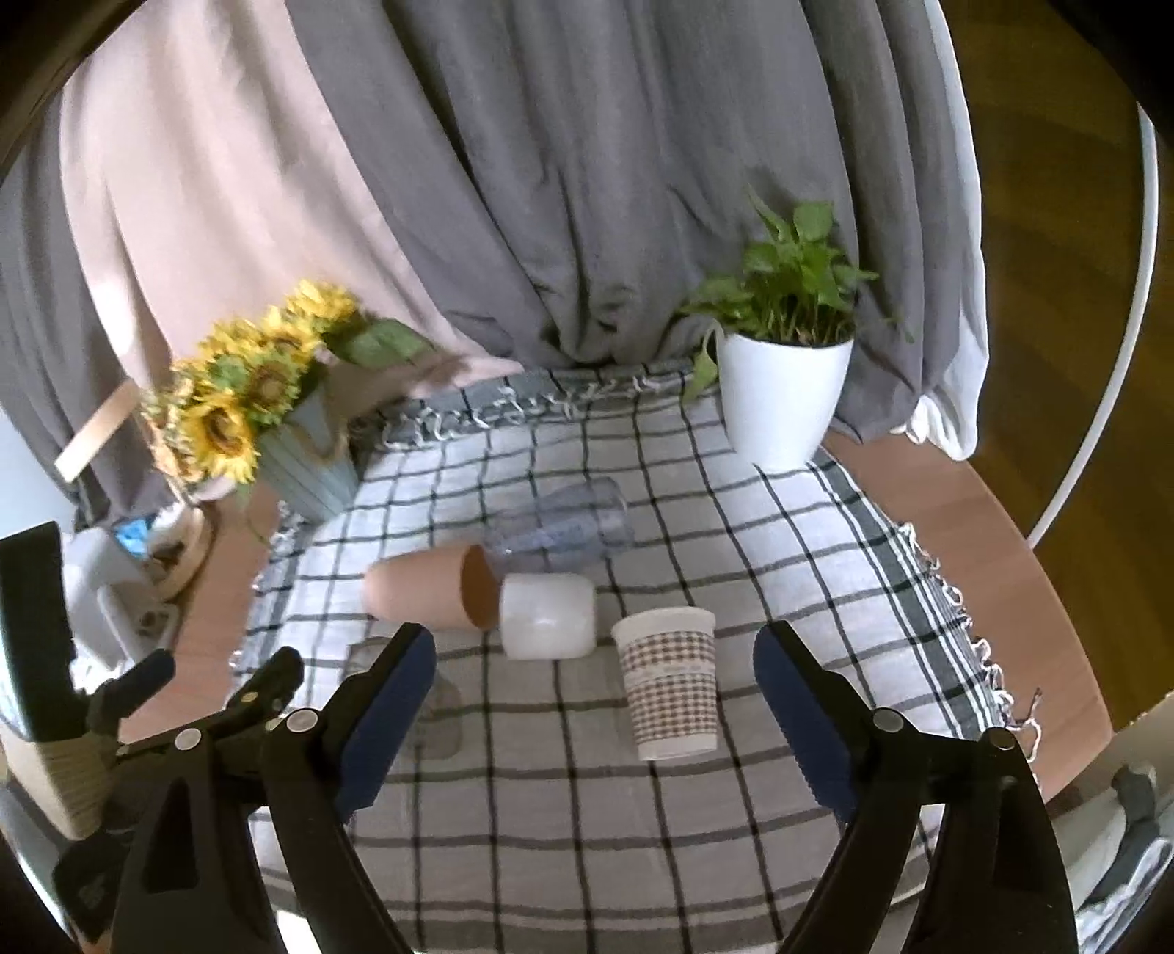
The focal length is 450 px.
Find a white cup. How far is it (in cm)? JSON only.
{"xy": [548, 610], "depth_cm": 31.1}
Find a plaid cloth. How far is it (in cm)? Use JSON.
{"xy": [544, 839], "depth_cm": 24.3}
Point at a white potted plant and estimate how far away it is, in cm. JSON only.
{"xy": [772, 326], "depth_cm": 38.4}
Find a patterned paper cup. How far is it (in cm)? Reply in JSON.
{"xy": [666, 647], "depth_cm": 27.3}
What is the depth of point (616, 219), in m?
0.388
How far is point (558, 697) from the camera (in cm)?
32.1
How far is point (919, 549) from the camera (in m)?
0.359
